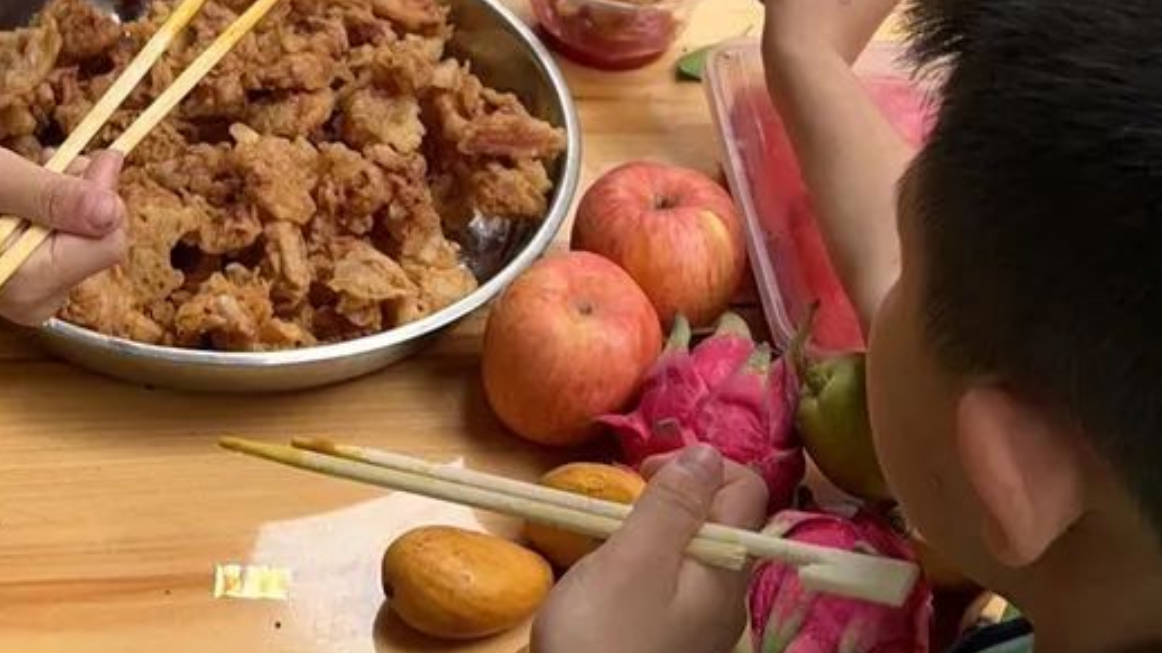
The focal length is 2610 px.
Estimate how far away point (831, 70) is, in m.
1.09
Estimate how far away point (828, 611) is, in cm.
90.4
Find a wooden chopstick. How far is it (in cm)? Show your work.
Position in the image: (586, 517)
Edges: (220, 438), (909, 582)
Size in the image = √((909 - 220)² + (582 - 438)²) = 704 px
True size ≈ 24.2 cm
Distance = focal length · true size / size in the image = 2610 · 24.2 / 704 = 89.7 cm
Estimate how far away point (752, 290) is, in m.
1.11
